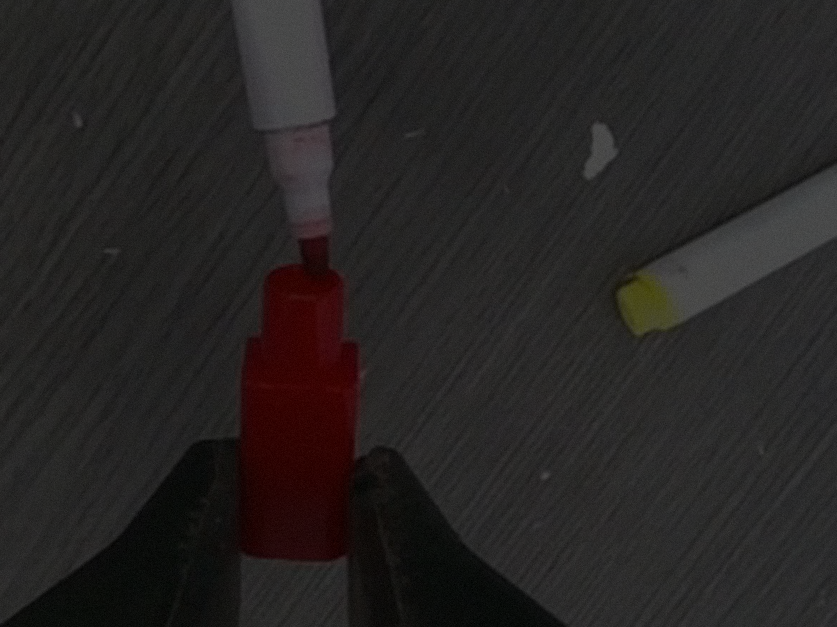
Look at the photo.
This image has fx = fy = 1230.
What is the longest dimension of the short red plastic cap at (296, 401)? The span of the short red plastic cap at (296, 401) along its longest direction is 0.033 m.
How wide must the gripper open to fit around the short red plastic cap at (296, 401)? In reality, the short red plastic cap at (296, 401) is 0.013 m wide.
